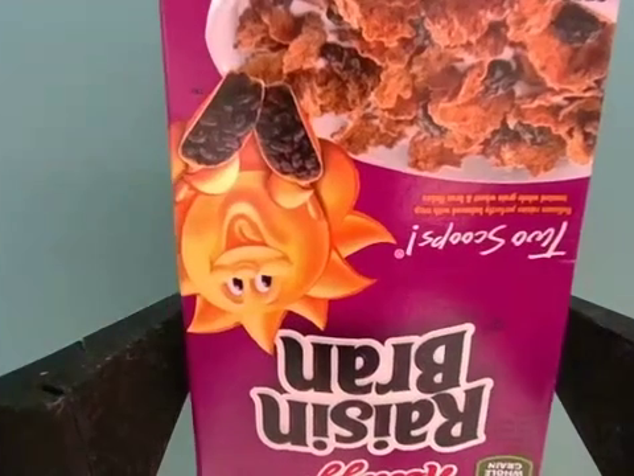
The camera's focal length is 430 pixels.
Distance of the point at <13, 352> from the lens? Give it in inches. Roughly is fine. About 5 inches.
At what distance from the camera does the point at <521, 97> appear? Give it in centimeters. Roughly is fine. About 6 centimeters.
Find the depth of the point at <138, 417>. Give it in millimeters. About 77 millimeters.
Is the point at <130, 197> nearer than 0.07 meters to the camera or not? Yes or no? No.
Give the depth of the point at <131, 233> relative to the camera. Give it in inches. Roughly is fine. About 5 inches.
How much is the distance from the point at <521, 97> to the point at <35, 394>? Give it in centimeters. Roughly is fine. About 8 centimeters.
